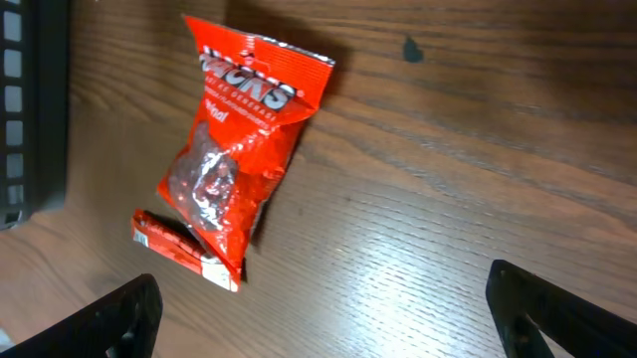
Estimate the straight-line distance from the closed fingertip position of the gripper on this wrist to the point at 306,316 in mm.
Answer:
155

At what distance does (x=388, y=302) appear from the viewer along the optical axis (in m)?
0.201

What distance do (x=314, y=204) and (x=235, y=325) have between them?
0.447ft

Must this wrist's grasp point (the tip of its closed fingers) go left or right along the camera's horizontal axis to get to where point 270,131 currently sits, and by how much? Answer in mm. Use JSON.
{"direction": "left", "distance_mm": 27}

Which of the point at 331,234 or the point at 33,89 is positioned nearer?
the point at 331,234

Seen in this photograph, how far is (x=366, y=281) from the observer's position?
0.680 feet

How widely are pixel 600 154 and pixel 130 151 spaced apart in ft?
1.203

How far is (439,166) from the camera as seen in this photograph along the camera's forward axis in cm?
17.9

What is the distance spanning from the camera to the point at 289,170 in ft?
0.756

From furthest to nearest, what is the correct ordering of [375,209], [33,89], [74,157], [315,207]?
[74,157]
[33,89]
[315,207]
[375,209]

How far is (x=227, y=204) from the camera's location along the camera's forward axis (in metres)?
0.223

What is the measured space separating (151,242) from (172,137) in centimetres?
10.2

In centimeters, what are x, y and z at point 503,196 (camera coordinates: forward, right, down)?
(16.4, 9.6, 1.0)

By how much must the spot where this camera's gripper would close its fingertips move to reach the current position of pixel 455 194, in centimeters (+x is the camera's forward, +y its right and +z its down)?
(8.1, 7.7, -2.6)

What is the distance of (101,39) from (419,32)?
0.334 meters

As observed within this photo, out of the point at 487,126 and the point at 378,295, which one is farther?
the point at 378,295

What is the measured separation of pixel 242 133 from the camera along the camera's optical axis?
0.200 meters

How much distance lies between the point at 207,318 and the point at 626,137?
313mm

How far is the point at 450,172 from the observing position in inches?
6.95

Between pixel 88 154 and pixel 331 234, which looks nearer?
pixel 331 234

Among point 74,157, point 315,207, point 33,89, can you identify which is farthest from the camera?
point 74,157

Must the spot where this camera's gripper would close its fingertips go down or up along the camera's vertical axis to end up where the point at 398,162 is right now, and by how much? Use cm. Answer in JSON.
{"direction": "up", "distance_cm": 4.4}

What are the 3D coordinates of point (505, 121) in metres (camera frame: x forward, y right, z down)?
(0.161, 0.095, -0.028)

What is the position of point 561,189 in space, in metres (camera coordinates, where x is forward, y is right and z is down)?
(0.152, 0.117, 0.006)

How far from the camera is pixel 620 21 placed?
0.137m

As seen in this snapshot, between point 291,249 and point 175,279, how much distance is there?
14.5cm

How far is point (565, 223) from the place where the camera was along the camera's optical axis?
0.152m
